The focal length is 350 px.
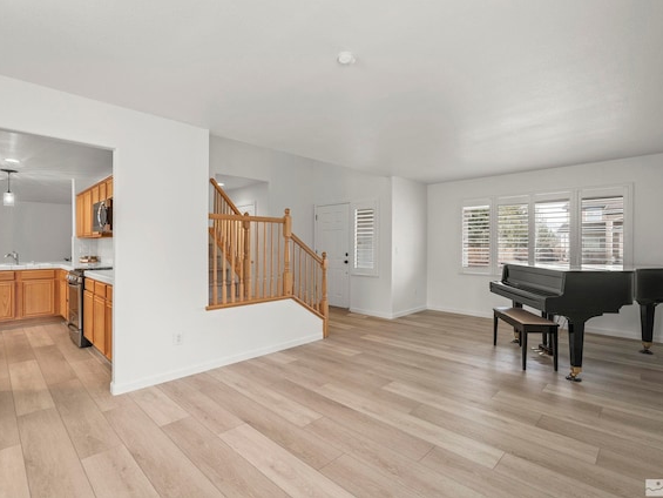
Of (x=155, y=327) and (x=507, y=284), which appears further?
(x=507, y=284)

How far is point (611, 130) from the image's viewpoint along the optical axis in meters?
3.54

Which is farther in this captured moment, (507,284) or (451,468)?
(507,284)

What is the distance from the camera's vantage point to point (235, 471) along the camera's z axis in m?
1.99

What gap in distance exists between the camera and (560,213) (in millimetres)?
5167

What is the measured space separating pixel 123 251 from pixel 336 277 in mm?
4350

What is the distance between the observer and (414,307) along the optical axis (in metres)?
6.50

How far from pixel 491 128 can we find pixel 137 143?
3374mm

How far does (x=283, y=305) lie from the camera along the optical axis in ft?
14.3

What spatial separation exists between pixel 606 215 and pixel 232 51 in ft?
17.2

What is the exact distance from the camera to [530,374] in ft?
11.1

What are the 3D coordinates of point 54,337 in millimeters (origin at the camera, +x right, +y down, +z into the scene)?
(-3737, 1197, 4859)

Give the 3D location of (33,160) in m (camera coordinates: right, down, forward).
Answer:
(-3.77, -1.12, 4.56)

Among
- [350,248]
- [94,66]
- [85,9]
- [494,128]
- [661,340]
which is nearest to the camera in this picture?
[85,9]

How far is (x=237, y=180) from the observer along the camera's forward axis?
6521 millimetres

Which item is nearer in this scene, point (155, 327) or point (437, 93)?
point (437, 93)

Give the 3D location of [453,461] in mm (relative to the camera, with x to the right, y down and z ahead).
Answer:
(722, 1248, 2048)

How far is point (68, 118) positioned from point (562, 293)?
4468 millimetres

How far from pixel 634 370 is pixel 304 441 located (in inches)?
136

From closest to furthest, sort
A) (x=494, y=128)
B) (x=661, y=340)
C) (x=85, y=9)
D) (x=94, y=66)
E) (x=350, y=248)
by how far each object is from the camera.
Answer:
(x=85, y=9) < (x=94, y=66) < (x=494, y=128) < (x=661, y=340) < (x=350, y=248)

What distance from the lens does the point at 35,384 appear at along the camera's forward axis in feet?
10.6

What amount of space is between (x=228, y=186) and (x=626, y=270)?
6.45 meters

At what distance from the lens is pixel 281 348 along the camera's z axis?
4284 millimetres
